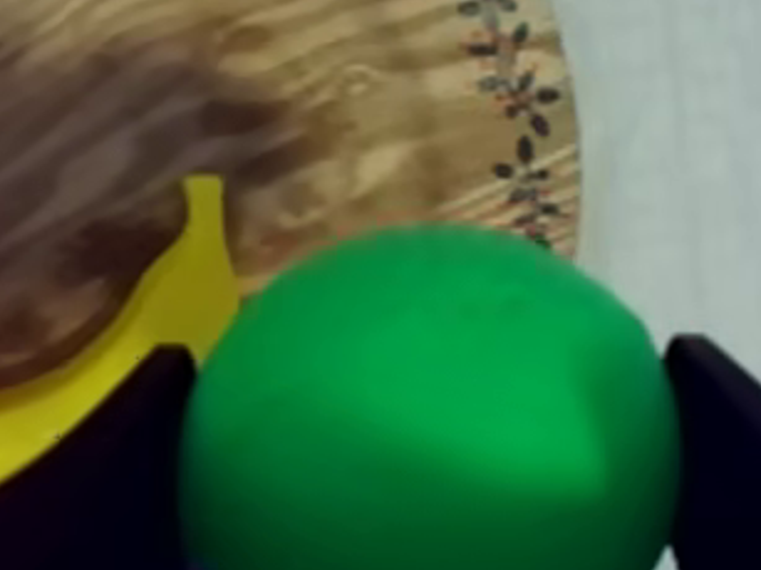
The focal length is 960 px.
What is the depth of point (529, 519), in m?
0.107
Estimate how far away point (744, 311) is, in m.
0.394
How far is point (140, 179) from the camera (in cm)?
31.1
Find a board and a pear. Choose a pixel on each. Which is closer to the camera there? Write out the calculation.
Board: pixel (80, 48), depth ≈ 29.8 cm
Pear: pixel (427, 434), depth ≈ 10.8 cm
Comparison: 10.8 < 29.8
Closer to the camera: pear
